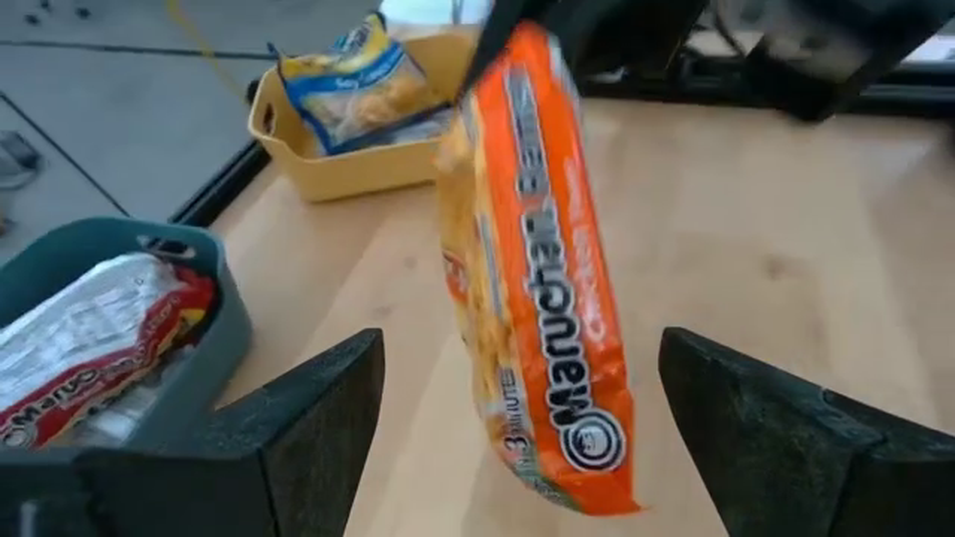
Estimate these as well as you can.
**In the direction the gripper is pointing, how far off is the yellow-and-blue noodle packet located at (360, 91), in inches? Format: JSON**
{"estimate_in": 13.3}

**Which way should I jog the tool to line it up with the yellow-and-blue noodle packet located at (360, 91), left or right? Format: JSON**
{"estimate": "left"}

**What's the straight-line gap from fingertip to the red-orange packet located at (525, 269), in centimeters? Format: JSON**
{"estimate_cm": 2.8}

